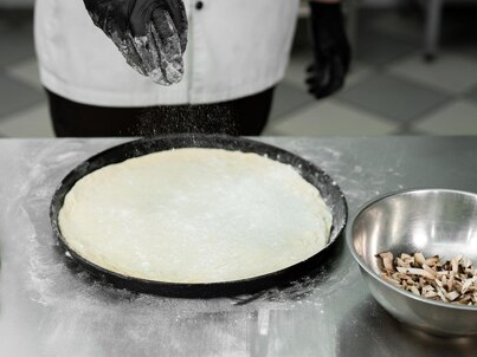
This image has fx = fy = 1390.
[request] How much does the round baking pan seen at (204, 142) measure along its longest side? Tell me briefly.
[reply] Approximately 36 cm.
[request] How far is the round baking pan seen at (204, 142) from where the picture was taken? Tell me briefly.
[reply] 181 cm from the camera.
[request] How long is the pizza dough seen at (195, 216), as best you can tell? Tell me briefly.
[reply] About 32 cm, I think.
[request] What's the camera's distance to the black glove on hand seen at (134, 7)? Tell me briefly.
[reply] Maybe 159 cm.
